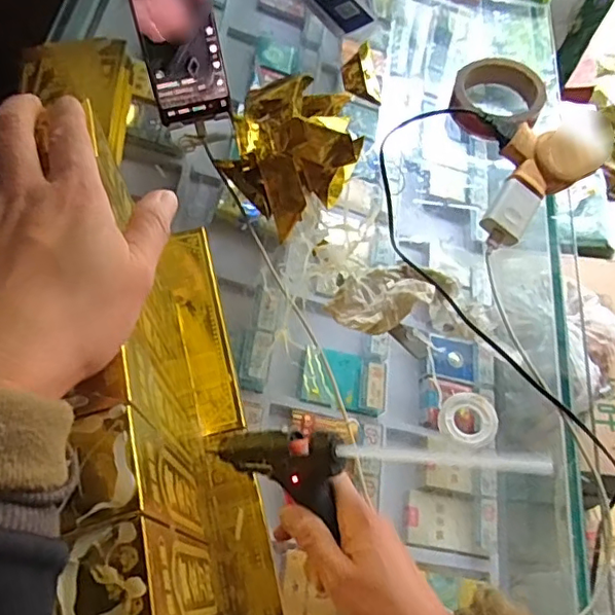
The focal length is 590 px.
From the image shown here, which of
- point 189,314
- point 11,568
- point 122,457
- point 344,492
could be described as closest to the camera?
point 11,568

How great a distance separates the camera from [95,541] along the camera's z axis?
8.28 inches

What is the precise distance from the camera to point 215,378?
493 mm

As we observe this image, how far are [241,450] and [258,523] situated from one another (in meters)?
0.06

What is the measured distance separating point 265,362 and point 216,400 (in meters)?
0.16

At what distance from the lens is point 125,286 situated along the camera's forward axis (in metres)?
0.23

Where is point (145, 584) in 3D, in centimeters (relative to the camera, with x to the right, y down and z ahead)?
(-5.7, 9.7, 20.5)

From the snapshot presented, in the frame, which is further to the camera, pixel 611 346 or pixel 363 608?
pixel 611 346

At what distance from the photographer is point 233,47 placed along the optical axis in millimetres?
818

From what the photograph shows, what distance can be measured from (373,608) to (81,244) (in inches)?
10.60

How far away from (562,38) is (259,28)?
0.44 metres

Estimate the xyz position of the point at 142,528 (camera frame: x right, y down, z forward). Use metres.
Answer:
(-0.060, 0.081, 0.214)

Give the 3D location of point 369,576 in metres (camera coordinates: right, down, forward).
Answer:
(0.038, 0.165, 0.358)

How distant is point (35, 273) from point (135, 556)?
10.9 centimetres

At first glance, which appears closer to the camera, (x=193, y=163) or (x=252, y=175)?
(x=252, y=175)

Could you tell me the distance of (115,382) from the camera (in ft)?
0.79

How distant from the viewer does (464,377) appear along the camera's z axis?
28.15 inches

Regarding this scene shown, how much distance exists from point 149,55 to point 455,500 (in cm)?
56.6

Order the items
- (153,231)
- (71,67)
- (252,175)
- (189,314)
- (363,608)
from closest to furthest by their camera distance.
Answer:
(153,231)
(363,608)
(189,314)
(252,175)
(71,67)

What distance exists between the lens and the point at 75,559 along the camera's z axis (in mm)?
208

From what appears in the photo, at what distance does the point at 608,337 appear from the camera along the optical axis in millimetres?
743

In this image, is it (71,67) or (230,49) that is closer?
(71,67)

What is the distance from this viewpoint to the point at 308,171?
1.958ft
